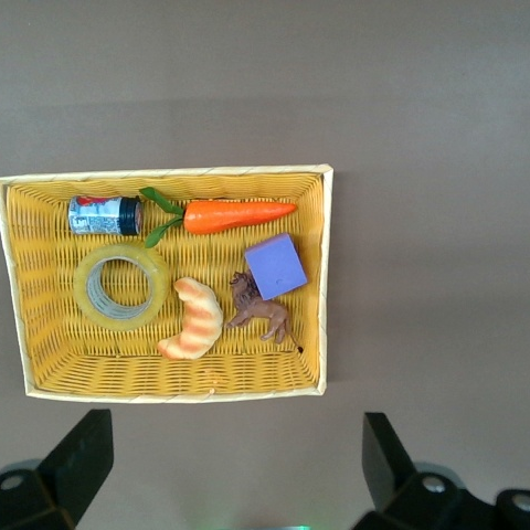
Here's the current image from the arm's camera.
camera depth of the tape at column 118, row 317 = 543mm.
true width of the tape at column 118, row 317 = 116mm.
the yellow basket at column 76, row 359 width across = 386mm.
